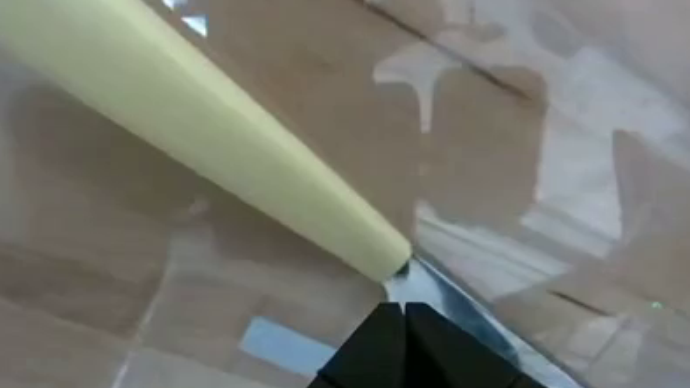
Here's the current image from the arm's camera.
What depth does the camera see the pale yellow utensil located at (136,72) at? Use centimeters. 9.9 centimetres
The surface at (682,195) is how far from the camera? Use centimeters. 12.8 centimetres
The surface at (127,290) — depth? Use centimeters. 11.9 centimetres
please estimate depth for the surface at (241,294)
Use centimeters. 12.2 centimetres
What distance separates the pale yellow utensil located at (136,72) from the surface at (241,294)? Use centimeters. 4.9 centimetres
How far away from the viewer does the surface at (366,150) sit? Use centimeters. 11.6 centimetres
